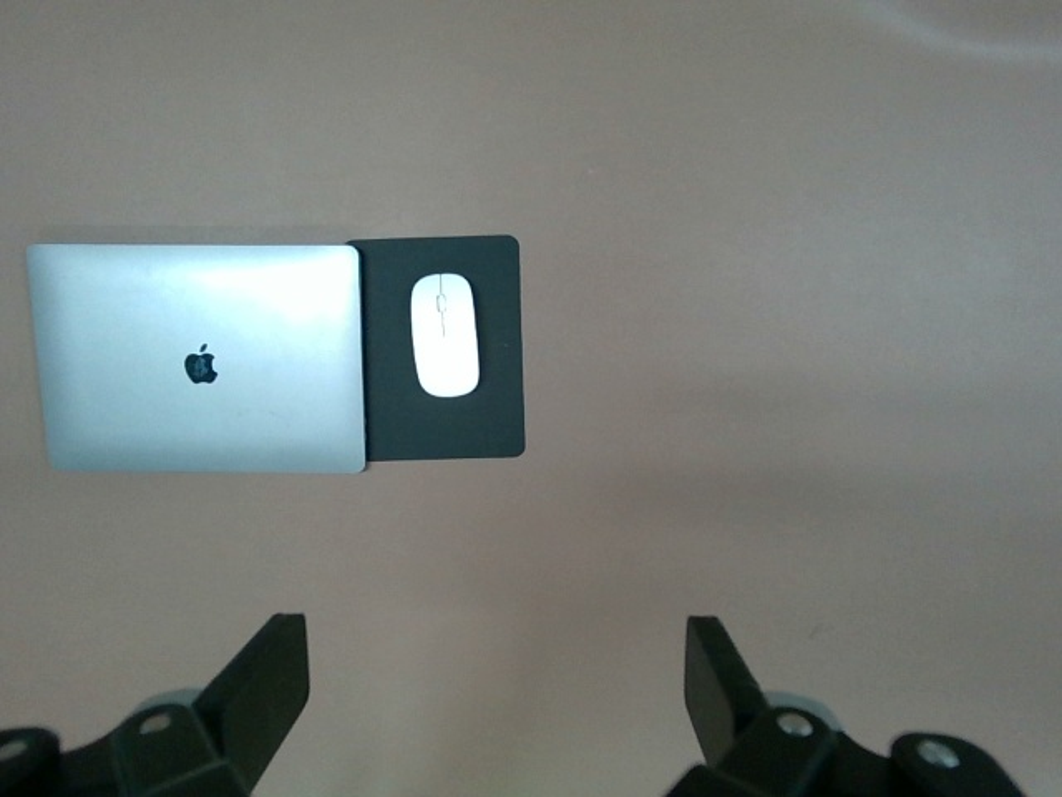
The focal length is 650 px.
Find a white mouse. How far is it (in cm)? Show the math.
Position in the image: (440, 303)
Opposite edges: (438, 274), (450, 396)
Size in pixels = √((450 − 438)² + (396 − 274)²) = 123 px
Physical size ≈ 11.4 cm
Depth = focal length × physical size / size in pixels = 650 × 11.4 / 123 = 60.2 cm
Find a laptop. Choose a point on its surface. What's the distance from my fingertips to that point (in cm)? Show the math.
Where the fingertips would meet: pixel (495, 649), depth ≈ 16.4 cm
Laptop: pixel (189, 357), depth ≈ 60.0 cm
Forward = object depth − fingertip depth = 60.0 − 16.4 = 43.6 cm
Right of the fingertips ≈ -31.4 cm
Down from the fingertips ≈ -10.7 cm
Distance = √(forward² + right² + down²) = √(43.6² + (-31.4)² + (-10.7)²) = 54.8 cm
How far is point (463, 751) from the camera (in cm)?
66.5
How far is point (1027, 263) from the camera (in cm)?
60.6
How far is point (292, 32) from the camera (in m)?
0.570
